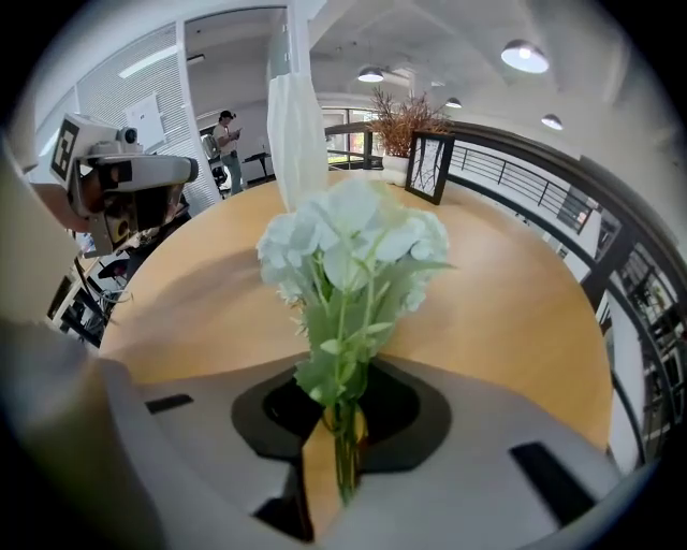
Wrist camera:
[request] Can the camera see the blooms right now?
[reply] yep
